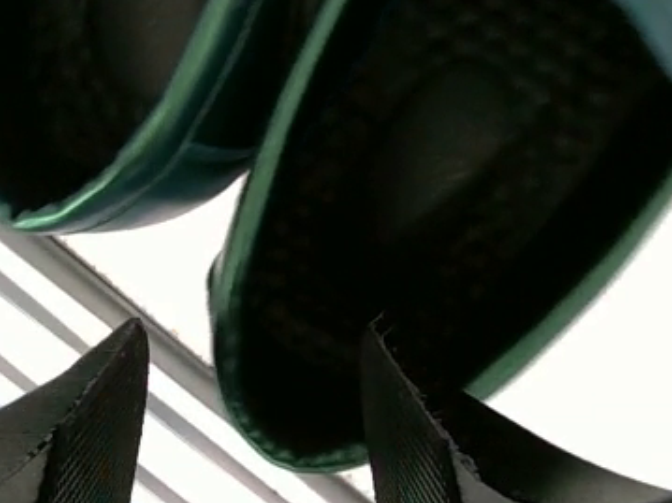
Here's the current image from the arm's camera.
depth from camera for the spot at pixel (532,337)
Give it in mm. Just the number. 155
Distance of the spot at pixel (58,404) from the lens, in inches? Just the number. 3.7
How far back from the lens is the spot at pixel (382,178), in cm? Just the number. 20.1
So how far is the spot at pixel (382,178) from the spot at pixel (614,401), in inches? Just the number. 4.7
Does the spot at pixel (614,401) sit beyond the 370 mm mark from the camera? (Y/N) N
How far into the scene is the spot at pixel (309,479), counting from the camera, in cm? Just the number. 28.0
